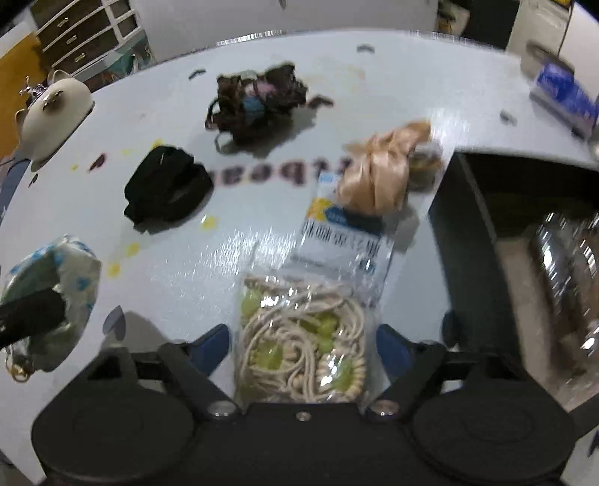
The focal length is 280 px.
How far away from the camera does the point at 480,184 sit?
160mm

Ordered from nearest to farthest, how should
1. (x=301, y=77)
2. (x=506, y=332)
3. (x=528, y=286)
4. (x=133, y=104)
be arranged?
(x=506, y=332) → (x=528, y=286) → (x=301, y=77) → (x=133, y=104)

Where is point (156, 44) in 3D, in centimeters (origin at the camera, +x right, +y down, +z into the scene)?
(-60.2, -87.1, 74.6)

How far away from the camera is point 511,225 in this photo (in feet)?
0.59

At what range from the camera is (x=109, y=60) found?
1.810 ft

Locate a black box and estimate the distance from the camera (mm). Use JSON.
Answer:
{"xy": [483, 209], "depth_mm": 118}

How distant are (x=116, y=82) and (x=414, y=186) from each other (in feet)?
1.99

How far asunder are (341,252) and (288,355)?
0.258 feet

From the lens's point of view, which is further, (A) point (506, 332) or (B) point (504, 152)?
(B) point (504, 152)

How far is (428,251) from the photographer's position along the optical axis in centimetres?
18.5

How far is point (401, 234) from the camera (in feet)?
0.63

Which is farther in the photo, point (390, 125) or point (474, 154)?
point (390, 125)

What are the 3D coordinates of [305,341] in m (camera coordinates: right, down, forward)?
(0.000, 0.042, 0.139)

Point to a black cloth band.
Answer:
[167, 185]

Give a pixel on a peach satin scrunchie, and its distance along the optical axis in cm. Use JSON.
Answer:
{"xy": [378, 168], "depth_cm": 16.3}

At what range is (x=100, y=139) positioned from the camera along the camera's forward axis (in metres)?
0.30

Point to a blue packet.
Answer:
(565,94)

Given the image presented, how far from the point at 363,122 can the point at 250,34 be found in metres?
0.94

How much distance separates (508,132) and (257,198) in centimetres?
28.9

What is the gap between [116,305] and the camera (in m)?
0.19

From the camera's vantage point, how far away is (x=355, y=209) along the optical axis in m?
0.18
